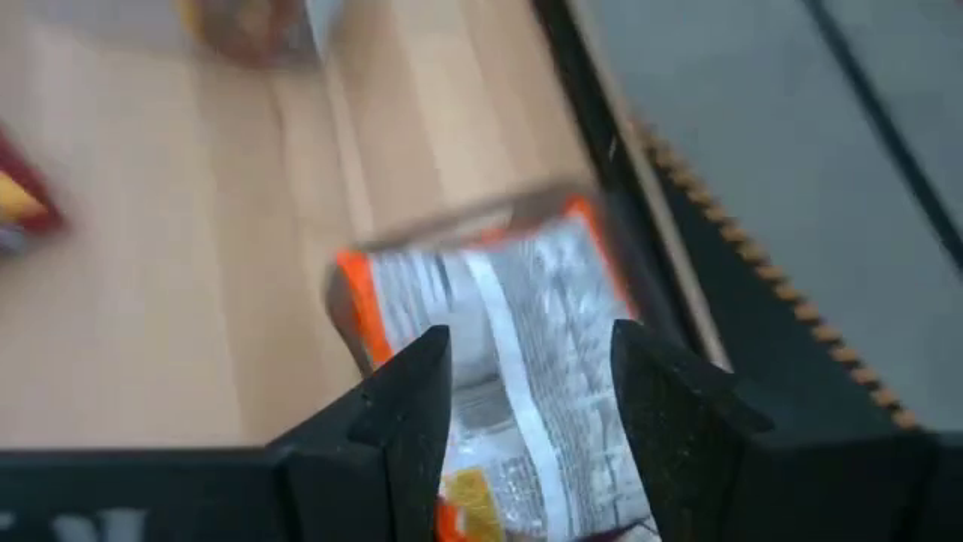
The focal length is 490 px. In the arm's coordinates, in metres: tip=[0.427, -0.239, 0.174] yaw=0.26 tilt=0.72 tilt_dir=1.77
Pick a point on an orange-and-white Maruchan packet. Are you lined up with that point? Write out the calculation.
Orange-and-white Maruchan packet: at (504, 325)
Where the gripper would land if lowered vertically: (497, 390)
Error right in the picture ≈ 0.002 m
Error up in the picture ≈ 0.023 m
Picture right, in the arm's axes = (cos(yaw), sin(yaw)) = (cos(0.26), sin(0.26)) = (0.966, 0.257)
Picture up, in the arm's axes = (-sin(yaw), cos(yaw)) = (-0.257, 0.966)
Move = error right × picture right + error up × picture up = 0.002 × (0.966, 0.257) + 0.023 × (-0.257, 0.966) = (-0.004, 0.023) m
Goal = tip + move = (0.427, -0.239) + (-0.004, 0.023) = (0.423, -0.216) m
Distance to move = √((-0.004)² + 0.023²) = 0.023 m
Lined up (within 0.02 m)? 0.023 ≥ 0.02, so no
